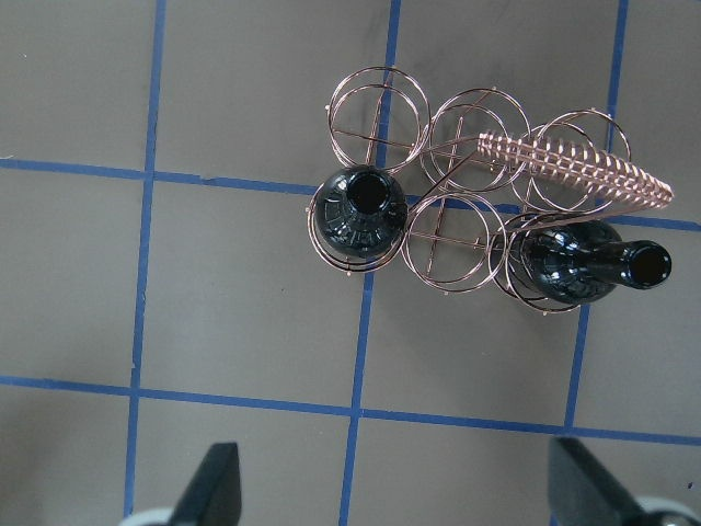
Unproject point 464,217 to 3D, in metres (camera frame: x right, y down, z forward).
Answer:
(0.115, -0.045, 0.540)

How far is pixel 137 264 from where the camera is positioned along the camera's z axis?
54.6 cm

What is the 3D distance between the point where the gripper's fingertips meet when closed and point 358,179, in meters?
0.166

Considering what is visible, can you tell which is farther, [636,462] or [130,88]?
[636,462]

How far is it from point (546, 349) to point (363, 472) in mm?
245

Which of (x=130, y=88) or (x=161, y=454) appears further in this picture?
(x=161, y=454)

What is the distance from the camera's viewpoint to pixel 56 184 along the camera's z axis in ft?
1.766

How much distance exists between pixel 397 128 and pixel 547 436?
37.7 cm

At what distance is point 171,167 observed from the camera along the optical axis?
537mm

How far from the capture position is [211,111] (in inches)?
20.94

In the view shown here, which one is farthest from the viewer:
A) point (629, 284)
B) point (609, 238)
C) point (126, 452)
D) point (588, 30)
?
point (126, 452)

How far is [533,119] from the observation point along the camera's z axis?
534 millimetres

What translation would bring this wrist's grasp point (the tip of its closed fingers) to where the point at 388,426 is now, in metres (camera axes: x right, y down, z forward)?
(0.024, 0.125, 0.403)

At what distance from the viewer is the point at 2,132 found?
53.3cm

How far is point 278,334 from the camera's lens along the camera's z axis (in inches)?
21.78

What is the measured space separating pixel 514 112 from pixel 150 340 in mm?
461

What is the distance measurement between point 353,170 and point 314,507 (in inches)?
15.73

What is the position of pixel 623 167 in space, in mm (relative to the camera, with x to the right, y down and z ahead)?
(117, -41, 222)

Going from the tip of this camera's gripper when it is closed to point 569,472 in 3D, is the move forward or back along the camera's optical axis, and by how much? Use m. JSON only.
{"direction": "back", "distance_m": 0.028}

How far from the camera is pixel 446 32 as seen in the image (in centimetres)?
52.6

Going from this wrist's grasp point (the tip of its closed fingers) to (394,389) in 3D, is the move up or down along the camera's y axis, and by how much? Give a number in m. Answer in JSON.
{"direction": "down", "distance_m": 0.083}

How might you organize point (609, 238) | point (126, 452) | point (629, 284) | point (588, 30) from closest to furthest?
point (629, 284), point (609, 238), point (588, 30), point (126, 452)

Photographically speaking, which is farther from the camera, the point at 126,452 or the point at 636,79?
the point at 126,452

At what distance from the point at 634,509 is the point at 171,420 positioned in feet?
1.767

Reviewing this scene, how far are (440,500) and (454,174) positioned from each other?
363 mm

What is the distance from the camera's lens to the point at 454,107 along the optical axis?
530mm

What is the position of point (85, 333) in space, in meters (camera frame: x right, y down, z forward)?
(-0.297, 0.081, 0.553)
